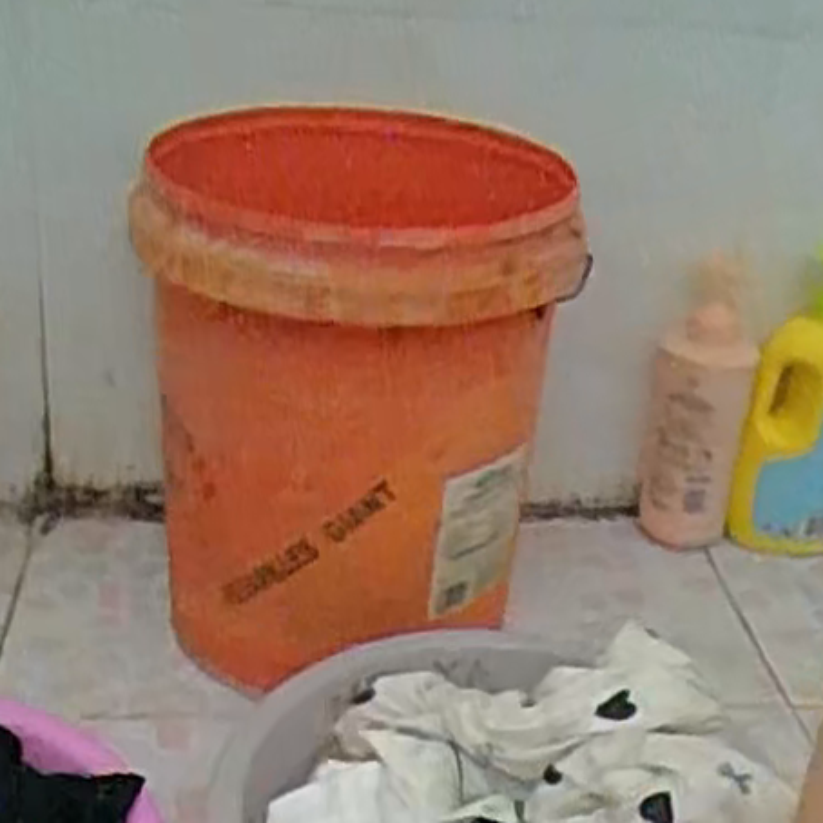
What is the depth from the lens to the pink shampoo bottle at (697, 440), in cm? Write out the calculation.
Edge pixels: (718, 302), (668, 547)
Actual size across the line of sight ≈ 22.7 cm
Size in pixels = √((718 − 668)² + (547 − 302)²) = 250 px
Focal length ≈ 1320 px
Distance = focal length × actual size ÷ size in pixels = 1320 × 22.7 ÷ 250 = 119.9 cm
